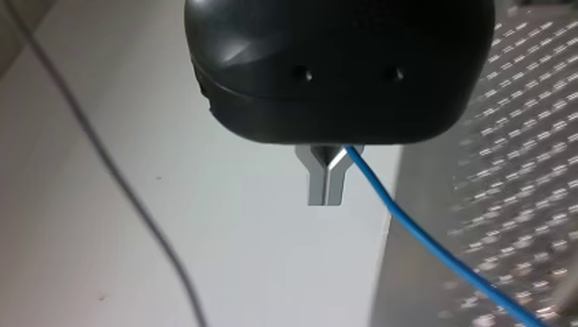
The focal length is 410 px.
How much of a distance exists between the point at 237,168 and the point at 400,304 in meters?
0.196

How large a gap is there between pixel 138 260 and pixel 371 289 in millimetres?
220

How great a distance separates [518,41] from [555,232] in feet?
0.594

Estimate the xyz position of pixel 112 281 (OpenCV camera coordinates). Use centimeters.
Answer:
(-16.8, 9.8, 38.6)

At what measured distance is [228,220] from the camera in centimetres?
37.4

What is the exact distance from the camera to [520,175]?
0.307 metres

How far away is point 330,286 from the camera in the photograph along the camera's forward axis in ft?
1.025

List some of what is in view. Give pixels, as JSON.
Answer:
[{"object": "cable", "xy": [412, 228]}]

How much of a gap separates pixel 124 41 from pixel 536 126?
532mm

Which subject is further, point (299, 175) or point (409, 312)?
point (299, 175)

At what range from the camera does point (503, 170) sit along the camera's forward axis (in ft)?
1.026

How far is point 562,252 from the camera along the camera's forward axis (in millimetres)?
272

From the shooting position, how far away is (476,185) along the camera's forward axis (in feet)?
1.028

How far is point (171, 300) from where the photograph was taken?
35.5 cm

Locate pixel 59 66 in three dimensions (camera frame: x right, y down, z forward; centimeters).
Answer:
(-35.6, -16.8, 63.1)

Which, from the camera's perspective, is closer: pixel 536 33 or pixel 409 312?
pixel 409 312

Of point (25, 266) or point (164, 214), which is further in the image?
point (25, 266)

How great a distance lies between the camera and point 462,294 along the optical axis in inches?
10.95
